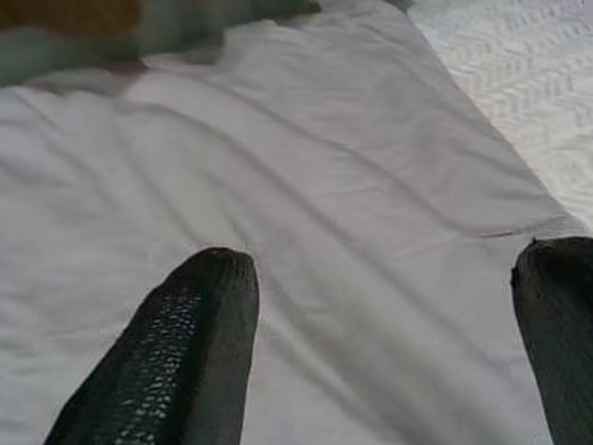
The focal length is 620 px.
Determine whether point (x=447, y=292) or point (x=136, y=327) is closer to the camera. point (x=136, y=327)
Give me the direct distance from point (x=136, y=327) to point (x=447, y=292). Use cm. 41.3 centimetres
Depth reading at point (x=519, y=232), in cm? 50.2 centimetres
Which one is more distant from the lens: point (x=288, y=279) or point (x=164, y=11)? point (x=164, y=11)
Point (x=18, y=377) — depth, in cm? 47.7 centimetres
